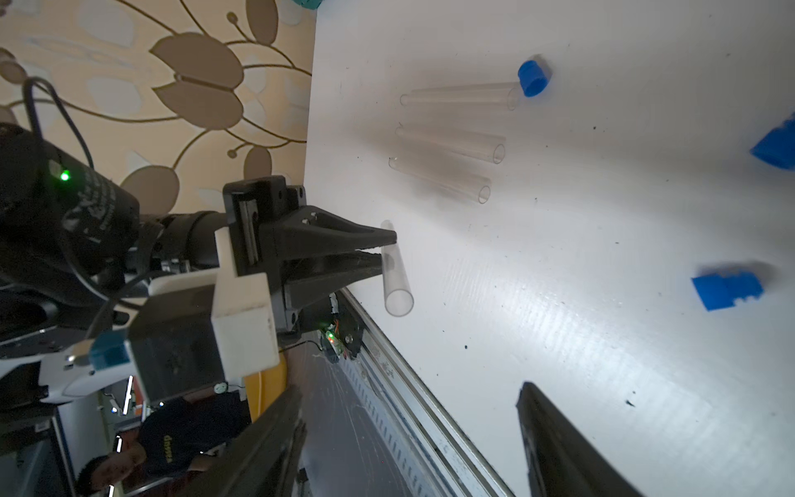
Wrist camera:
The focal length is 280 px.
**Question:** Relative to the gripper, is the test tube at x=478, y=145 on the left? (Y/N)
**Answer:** N

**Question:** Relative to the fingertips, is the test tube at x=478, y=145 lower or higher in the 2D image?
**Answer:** In the 2D image, the test tube at x=478, y=145 appears higher than the fingertips.

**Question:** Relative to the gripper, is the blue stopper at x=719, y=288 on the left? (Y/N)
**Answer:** N

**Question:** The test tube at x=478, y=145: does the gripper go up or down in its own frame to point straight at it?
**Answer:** Shift up.

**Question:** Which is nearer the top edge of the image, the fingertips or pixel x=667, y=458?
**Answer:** The fingertips are nearer the top of the image than pixel x=667, y=458.

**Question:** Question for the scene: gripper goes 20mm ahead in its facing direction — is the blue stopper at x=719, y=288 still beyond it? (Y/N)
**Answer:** Y

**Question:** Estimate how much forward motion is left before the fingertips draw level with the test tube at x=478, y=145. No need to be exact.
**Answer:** 19cm along the approach axis.

